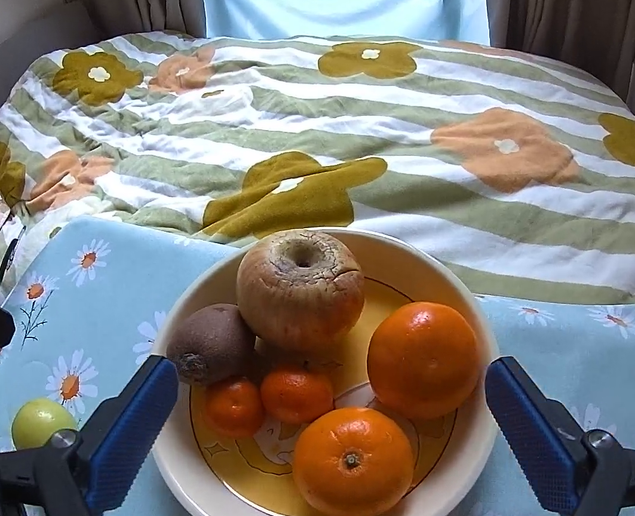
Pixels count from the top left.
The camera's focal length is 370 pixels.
- Let me know the depth of the brown kiwi at (x=211, y=342). (in metres) Just the number.
= 0.181
- Give me the range from the camera to the bed at (x=387, y=136). (in metres) Just the number.
= 0.662
- Camera distance of the daisy tablecloth at (x=626, y=387)? (in metres) Just the number.
= 0.173
- What depth would a depth sensor at the camera report for the wrinkled apple at (x=301, y=288)? (in metres) Just the number.
= 0.179
- Range to point (x=80, y=240)? (in metres) Just the number.
= 0.331
- Which of these is closer to the viewer: the cream bowl at (x=184, y=482) or point (x=324, y=193)?
= cream bowl at (x=184, y=482)
- Camera distance of point (x=184, y=196)? (in metres) Just the number.
= 0.657
